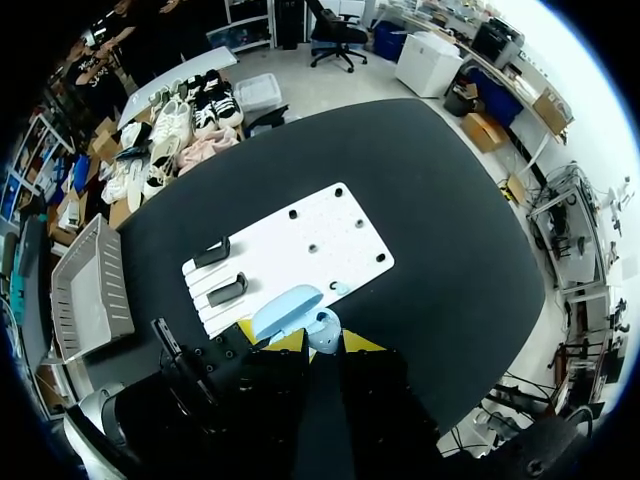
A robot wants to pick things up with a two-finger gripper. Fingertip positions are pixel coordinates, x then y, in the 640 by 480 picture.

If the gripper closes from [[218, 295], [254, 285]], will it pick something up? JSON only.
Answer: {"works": false, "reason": "finger_hits_object"}

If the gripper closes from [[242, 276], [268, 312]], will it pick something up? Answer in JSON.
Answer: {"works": false, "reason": "blocked"}

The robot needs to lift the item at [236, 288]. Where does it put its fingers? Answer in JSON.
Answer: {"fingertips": [[226, 279], [239, 306]]}

